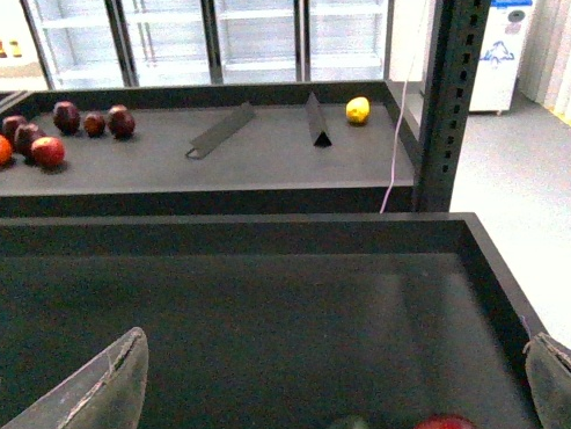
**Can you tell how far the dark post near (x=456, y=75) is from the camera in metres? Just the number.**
0.685

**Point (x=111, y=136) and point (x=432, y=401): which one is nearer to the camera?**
point (x=432, y=401)

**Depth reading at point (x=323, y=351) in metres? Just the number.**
0.623

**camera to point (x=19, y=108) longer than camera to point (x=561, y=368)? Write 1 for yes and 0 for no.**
1

